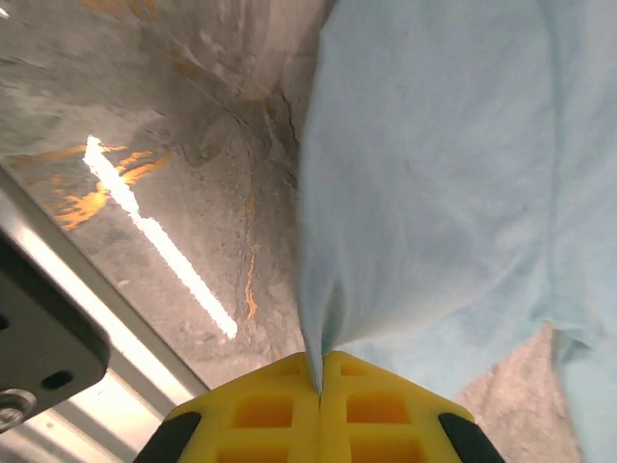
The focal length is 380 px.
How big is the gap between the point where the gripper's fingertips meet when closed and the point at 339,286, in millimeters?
60

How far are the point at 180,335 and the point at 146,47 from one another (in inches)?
4.07

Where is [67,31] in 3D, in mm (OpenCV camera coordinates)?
(-65, -53, 100)

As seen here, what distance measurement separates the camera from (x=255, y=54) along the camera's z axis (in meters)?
0.11

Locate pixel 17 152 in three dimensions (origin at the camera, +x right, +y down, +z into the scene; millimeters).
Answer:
(-86, -23, 109)

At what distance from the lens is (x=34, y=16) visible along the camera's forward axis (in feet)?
0.32

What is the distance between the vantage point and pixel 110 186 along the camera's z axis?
0.12 metres

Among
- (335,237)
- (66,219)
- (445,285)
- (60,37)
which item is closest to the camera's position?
(60,37)

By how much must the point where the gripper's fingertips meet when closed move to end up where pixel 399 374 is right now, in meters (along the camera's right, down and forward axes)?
(0.043, 0.038, 0.100)

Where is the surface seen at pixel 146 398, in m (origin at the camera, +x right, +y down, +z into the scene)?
(-0.071, 0.071, 0.160)

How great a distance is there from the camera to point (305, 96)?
12.2cm

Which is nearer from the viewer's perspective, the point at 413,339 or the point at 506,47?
the point at 506,47

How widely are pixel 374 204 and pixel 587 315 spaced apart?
0.503 ft

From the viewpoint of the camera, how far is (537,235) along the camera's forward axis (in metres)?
0.18

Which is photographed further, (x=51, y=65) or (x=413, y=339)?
(x=413, y=339)

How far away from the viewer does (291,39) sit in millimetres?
114

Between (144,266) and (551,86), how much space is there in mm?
170

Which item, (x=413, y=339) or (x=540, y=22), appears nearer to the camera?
(x=540, y=22)

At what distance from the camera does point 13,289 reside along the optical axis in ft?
0.39

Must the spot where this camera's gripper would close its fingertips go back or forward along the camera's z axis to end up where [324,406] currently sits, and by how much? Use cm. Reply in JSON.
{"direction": "back", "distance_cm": 2.7}

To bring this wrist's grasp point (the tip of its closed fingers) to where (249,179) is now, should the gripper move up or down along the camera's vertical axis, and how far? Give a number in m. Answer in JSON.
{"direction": "up", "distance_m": 0.053}

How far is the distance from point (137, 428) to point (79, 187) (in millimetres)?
113

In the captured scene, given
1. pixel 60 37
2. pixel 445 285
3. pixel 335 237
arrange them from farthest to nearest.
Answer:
pixel 445 285 → pixel 335 237 → pixel 60 37

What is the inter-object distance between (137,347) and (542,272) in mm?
191

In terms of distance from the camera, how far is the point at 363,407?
0.07 metres

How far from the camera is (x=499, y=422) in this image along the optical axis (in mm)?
239

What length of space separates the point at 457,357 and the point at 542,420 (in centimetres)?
11.4
